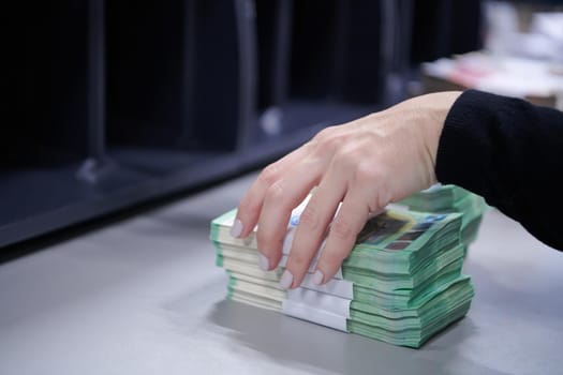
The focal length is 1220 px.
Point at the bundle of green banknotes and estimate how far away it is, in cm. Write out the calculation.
Pixel: (371, 275)
Opposite edges: (230, 282), (461, 267)
Apparent span = sqrt((461 - 230)^2 + (282 - 267)^2) = 231 px
Real span: about 14.3 cm
Distance from the camera = focal length * real span / apparent span = 1220 * 14.3 / 231 = 75.5 cm
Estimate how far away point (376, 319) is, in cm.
74.0
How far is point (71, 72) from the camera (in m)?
0.97
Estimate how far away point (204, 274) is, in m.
0.84
